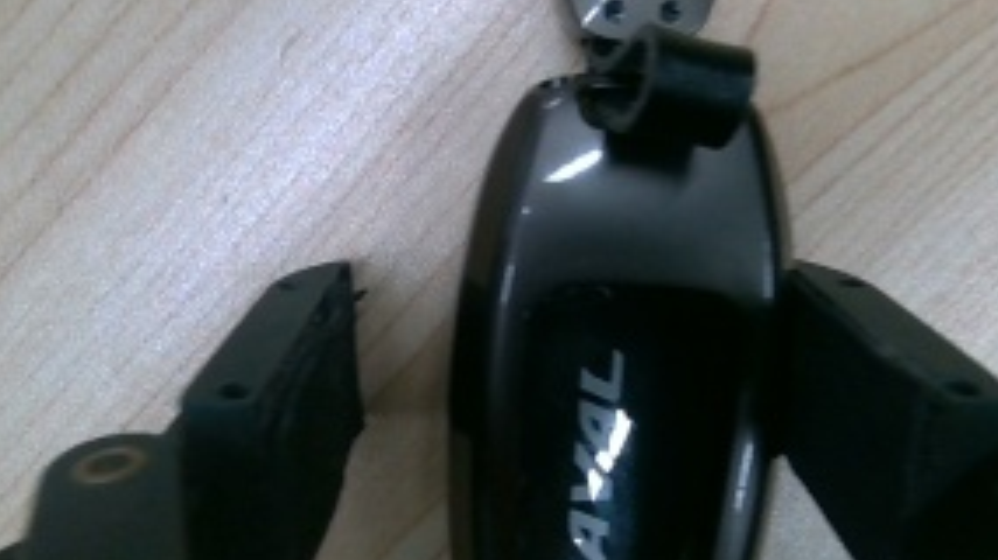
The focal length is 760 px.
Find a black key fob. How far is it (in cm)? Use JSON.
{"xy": [628, 246], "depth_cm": 7.9}
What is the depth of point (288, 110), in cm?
10.4
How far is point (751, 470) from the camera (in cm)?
8.3
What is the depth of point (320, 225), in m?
0.106
